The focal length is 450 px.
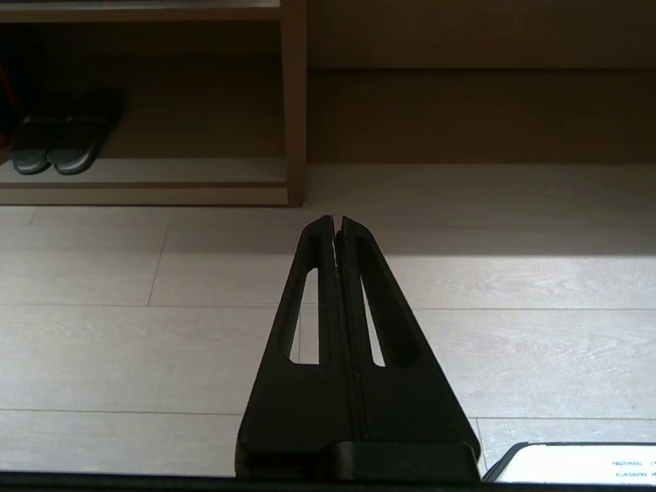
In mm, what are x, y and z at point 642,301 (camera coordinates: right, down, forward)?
(580, 104, 859)

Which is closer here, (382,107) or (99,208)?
(99,208)

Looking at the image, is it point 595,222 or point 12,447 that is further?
point 595,222

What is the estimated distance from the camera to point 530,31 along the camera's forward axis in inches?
47.83

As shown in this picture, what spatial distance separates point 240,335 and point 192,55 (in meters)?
0.813

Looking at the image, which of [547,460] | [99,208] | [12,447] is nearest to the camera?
[547,460]

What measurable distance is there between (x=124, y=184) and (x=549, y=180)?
937 millimetres

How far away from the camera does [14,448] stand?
2.136ft

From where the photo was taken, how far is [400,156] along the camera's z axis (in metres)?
1.076

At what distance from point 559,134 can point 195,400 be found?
103.7 cm

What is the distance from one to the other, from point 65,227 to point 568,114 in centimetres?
124.6

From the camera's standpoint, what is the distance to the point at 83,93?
102.9 cm

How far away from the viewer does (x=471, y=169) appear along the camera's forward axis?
3.467ft

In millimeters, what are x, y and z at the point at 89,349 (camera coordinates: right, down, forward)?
(-425, 184, 755)

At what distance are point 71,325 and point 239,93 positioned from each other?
66.0cm

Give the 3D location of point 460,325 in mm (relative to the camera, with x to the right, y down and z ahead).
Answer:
(237, 143, 818)

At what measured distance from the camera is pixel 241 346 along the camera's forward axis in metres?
0.774

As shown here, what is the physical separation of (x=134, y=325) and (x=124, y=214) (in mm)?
280

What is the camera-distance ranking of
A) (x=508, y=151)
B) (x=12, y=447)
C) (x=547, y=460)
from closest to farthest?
(x=547, y=460)
(x=12, y=447)
(x=508, y=151)

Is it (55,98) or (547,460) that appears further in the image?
(55,98)

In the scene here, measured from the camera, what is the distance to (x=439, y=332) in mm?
806

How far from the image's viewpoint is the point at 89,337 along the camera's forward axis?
769 millimetres

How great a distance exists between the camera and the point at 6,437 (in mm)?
660
